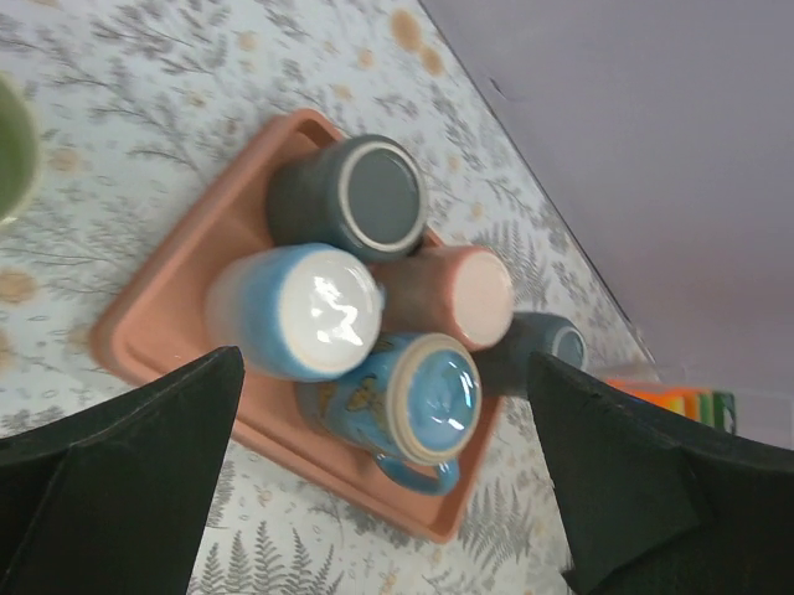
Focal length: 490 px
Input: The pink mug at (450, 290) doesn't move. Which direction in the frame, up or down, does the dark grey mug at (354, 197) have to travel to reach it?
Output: Down
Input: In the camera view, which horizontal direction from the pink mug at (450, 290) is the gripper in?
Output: Left
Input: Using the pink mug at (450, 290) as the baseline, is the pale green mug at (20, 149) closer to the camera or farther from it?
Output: Closer
